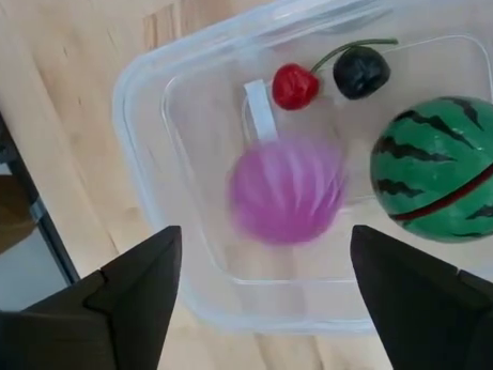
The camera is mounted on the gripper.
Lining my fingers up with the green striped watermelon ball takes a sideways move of 6.7cm to the right.
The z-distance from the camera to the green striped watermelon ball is 12.6cm.
